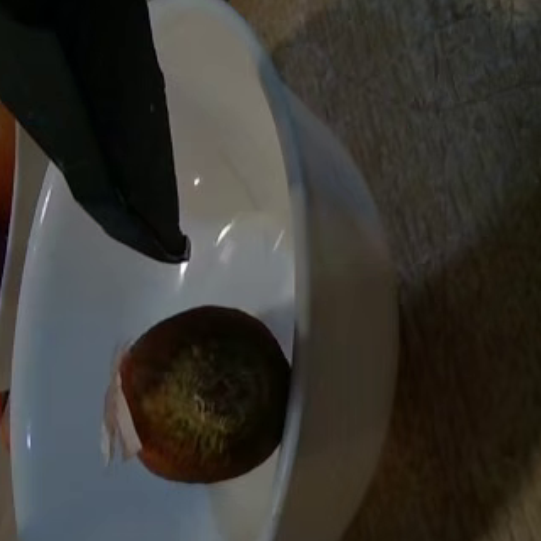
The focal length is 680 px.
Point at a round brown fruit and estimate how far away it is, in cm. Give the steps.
Pixel: (203, 377)
Edge pixels: (189, 311), (230, 477)
Apparent size = sqrt((230 - 189)^2 + (477 - 311)^2) = 171 px
True size ≈ 2.5 cm
Depth = focal length * true size / apparent size = 680 * 2.5 / 171 = 9.9 cm
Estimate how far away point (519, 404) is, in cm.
12.8
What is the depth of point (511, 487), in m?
0.13
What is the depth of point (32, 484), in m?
0.20
